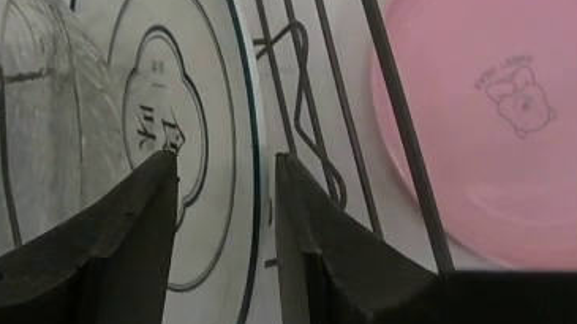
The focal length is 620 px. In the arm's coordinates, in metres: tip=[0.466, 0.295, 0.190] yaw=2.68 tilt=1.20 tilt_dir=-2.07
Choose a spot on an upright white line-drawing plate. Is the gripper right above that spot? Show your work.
Upright white line-drawing plate: at (179, 64)
Where the gripper would land: (216, 190)
Error right in the picture: about -0.012 m
Error up in the picture: about 0.041 m
Picture right, in the arm's axes = (cos(yaw), sin(yaw)) = (cos(2.68), sin(2.68)) = (-0.895, 0.445)
Picture up, in the arm's axes = (-sin(yaw), cos(yaw)) = (-0.445, -0.895)
Move = error right * picture right + error up * picture up = -0.012 * (-0.895, 0.445) + 0.041 * (-0.445, -0.895) = (-0.008, -0.042) m
New position = tip + move = (0.466, 0.295) + (-0.008, -0.042) = (0.458, 0.253) m
Distance to move = sqrt((-0.008)^2 + (-0.042)^2) = 0.043 m
Lined up (within 0.02 m)? 0.043 >= 0.02, so no
